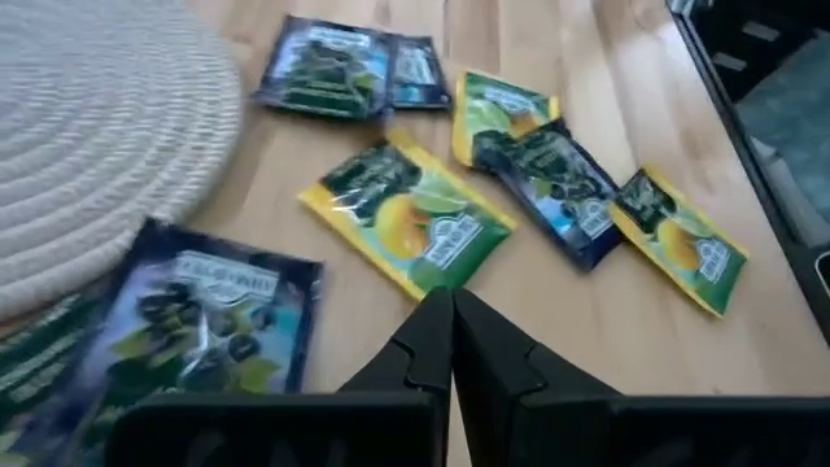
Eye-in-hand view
Is the green-and-yellow tea sachet seen at (419, 222) left or right of the gripper, and by how much? Roughly is fine.
Answer: left 10mm
If the end effector travels 40mm straight along where it's pointed, does it stop short of the green-and-yellow tea sachet seen at (419, 222)?
Answer: yes
